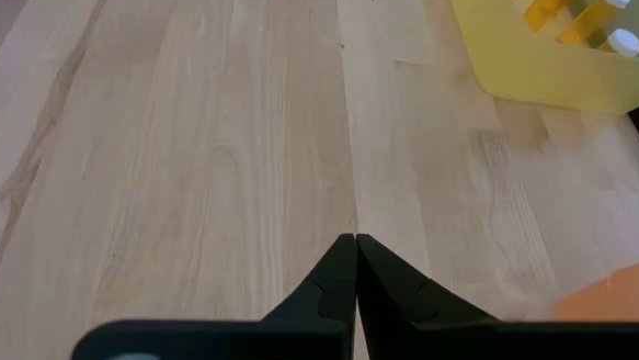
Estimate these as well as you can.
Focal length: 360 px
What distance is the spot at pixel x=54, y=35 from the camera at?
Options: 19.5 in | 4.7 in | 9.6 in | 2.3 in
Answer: 9.6 in
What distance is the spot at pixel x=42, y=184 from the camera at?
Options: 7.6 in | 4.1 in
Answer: 7.6 in
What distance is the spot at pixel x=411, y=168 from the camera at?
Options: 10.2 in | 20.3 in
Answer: 10.2 in
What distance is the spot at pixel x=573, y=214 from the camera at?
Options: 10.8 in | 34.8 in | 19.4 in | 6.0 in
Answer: 10.8 in
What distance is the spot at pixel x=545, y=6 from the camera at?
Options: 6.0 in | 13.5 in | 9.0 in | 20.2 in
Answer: 13.5 in
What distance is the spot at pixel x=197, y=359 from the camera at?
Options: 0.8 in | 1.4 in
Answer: 1.4 in
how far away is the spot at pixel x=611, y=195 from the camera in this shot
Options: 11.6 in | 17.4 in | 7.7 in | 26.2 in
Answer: 11.6 in
